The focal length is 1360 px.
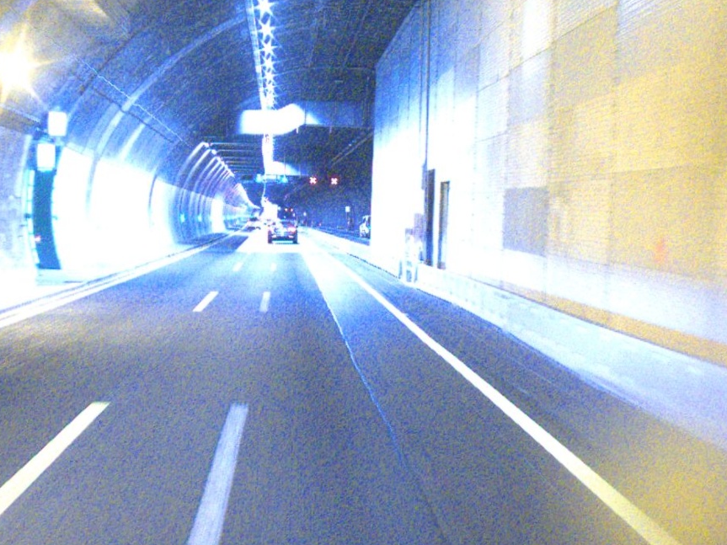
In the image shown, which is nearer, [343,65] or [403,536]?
[403,536]

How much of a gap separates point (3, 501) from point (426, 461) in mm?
2753

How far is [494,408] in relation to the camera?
37.0 feet

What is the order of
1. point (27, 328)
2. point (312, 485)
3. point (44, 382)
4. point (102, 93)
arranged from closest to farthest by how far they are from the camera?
point (312, 485) < point (44, 382) < point (27, 328) < point (102, 93)

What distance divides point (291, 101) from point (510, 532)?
71634mm

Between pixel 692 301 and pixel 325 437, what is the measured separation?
16.0 feet

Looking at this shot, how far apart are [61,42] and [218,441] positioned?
17637 mm

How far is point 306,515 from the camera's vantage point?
282 inches

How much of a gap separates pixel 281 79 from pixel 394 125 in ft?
47.7

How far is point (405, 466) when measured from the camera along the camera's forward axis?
8.69 metres

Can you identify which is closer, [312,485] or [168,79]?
[312,485]

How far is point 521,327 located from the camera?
60.1ft

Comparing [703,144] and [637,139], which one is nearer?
[703,144]

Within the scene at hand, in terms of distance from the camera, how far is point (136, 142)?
1880 inches

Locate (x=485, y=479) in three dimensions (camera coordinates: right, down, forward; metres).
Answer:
(0.73, 1.18, 8.20)

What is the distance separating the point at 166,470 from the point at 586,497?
254cm

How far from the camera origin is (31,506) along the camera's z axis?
7288 mm

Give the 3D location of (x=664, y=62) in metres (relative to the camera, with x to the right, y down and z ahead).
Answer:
(3.18, -2.11, 14.37)

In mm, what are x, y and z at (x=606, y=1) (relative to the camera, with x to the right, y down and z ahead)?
(3065, -3265, 17125)

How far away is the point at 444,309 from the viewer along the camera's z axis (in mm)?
24234

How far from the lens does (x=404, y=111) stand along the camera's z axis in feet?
151

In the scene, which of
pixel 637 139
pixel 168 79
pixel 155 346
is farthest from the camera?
pixel 168 79

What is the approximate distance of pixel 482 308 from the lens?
21951mm
